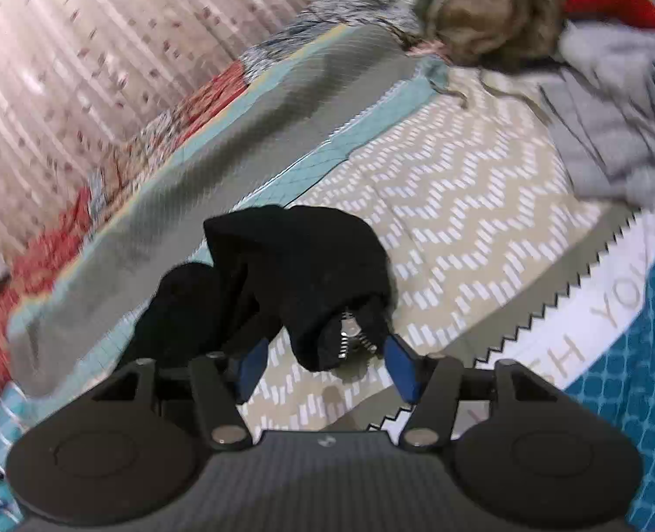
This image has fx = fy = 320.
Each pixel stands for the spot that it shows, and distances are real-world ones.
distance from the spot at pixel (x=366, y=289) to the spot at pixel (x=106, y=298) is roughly 58 centimeters
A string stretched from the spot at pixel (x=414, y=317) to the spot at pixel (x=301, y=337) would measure 7 centimeters.
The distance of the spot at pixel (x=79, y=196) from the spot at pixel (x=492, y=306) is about 118 centimeters.
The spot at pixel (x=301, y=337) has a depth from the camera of 18 centimeters.
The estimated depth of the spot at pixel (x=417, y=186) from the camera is 26 centimeters.
